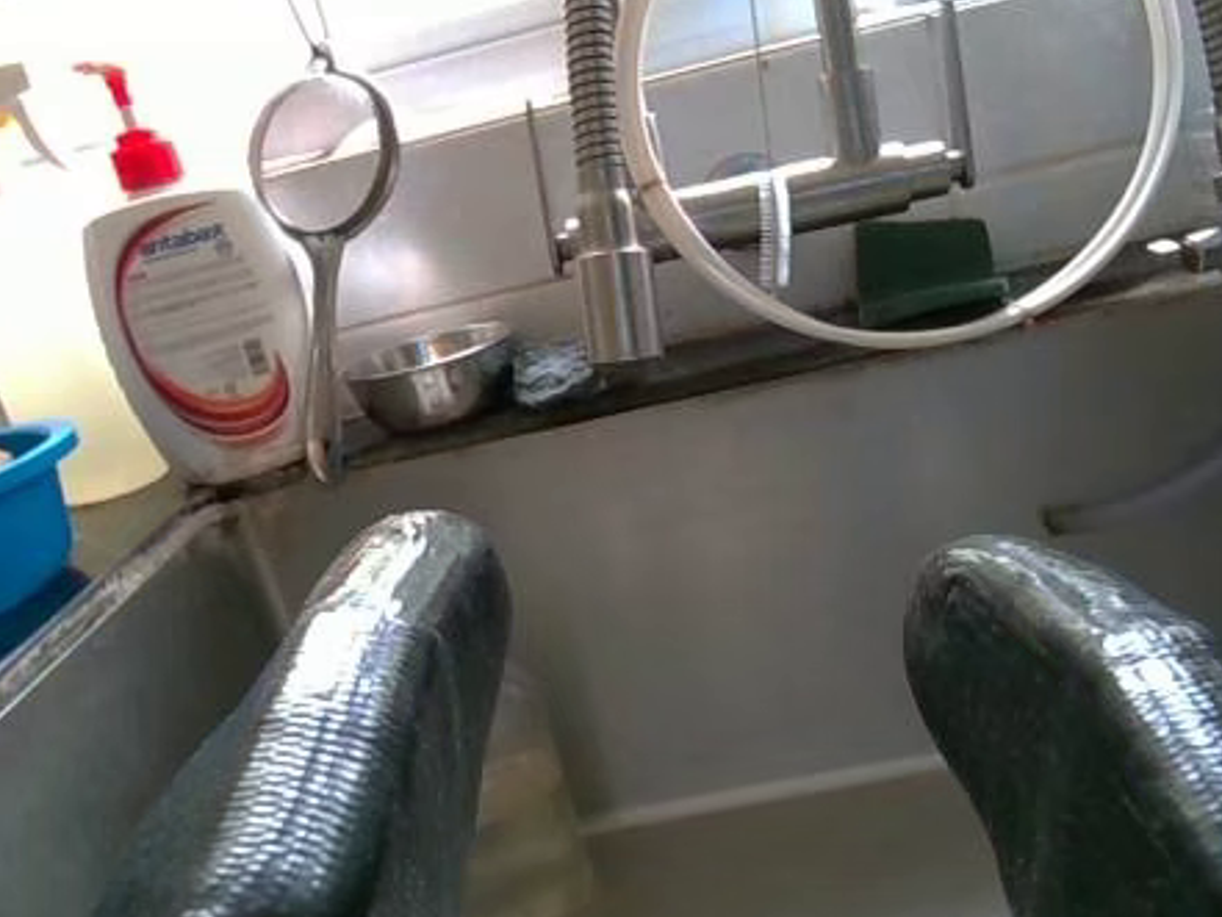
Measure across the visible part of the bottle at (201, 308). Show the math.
Actual size ≈ 18.7 cm
Endpoints: (123, 73), (256, 473)
Apparent size = √((256 - 123)² + (473 - 73)²) = 422 px
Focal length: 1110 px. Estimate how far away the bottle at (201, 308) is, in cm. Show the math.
Depth = focal length · actual size / apparent size = 1110 · 18.7 / 422 = 49.2 cm
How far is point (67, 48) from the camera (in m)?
0.536
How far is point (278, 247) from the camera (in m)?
0.511
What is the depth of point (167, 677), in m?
0.442
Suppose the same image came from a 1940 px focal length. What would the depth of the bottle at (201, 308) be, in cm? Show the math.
Depth = focal length · actual size / apparent size = 1940 · 18.7 / 422 = 86.0 cm
